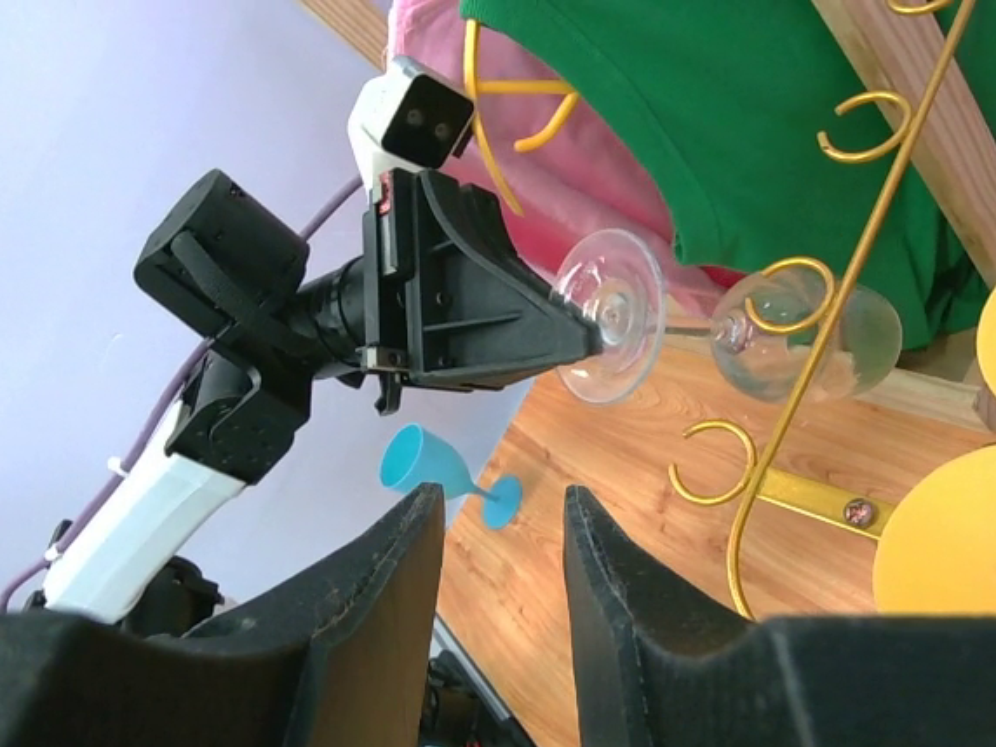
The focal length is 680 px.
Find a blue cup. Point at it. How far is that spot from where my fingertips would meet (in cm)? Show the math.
Where the fingertips would meet: at (501, 502), depth ≈ 14.9 cm
Blue cup: at (418, 457), depth ≈ 78.8 cm
Ahead = object depth − fingertip depth = 78.8 − 14.9 = 63.9 cm
Right of the fingertips ≈ -12.4 cm
Down from the fingertips ≈ 3.1 cm
Straight-line distance = √(ahead² + right² + down²) = √(63.9² + (-12.4)² + 3.1²) = 65.2 cm
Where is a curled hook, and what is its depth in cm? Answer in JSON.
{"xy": [871, 96], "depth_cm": 37.4}
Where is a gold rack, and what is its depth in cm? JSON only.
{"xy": [821, 500], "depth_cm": 22.4}
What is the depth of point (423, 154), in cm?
34.2
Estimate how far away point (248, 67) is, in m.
0.745
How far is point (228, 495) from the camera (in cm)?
42.0
